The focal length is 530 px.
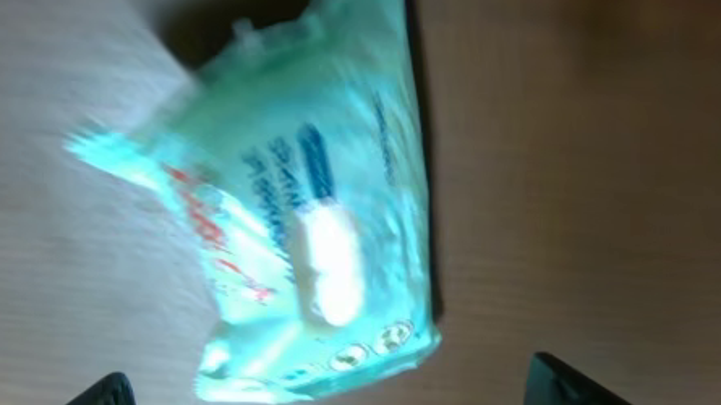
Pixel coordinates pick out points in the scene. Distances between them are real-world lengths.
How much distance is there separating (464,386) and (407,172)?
12.7cm

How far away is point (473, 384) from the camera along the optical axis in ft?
0.70

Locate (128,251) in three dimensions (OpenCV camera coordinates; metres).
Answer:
(-0.074, 0.016, 0.161)

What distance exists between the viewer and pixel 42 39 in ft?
0.40

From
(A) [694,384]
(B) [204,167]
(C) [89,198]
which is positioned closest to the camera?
(B) [204,167]

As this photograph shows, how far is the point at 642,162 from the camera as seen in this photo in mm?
159

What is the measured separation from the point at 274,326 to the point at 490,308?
3.71 inches

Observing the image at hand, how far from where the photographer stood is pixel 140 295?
0.17m

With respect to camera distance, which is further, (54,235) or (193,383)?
(193,383)

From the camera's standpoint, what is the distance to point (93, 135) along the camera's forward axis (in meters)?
0.14

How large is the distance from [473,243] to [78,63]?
0.12 metres

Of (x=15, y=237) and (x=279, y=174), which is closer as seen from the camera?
(x=279, y=174)

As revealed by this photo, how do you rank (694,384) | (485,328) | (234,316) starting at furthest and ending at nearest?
(694,384), (485,328), (234,316)

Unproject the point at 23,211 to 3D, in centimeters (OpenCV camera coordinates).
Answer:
(-10.1, 0.3, 14.9)

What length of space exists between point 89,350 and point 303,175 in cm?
13.6

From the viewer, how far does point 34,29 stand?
120 millimetres

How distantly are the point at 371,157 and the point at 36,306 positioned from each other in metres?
0.14

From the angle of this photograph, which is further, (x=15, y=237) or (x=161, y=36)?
(x=15, y=237)

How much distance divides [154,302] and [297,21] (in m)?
0.11

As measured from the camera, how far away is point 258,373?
13.0cm

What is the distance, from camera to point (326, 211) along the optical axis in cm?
10.7

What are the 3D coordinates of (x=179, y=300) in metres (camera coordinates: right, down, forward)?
(-0.062, 0.034, 0.175)

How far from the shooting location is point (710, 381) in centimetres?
22.5
